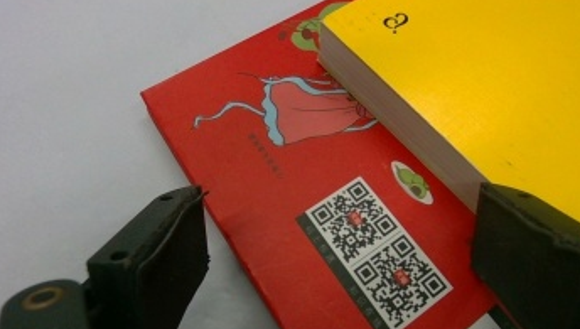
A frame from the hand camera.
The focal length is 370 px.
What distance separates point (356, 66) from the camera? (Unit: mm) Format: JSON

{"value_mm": 117}

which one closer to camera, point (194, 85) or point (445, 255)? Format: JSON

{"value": "point (445, 255)"}

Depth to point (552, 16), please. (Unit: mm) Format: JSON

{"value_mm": 117}

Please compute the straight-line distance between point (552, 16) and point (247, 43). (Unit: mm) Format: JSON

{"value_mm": 106}

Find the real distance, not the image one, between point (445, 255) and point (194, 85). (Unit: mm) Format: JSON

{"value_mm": 101}

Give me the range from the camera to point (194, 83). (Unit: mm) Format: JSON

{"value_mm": 135}

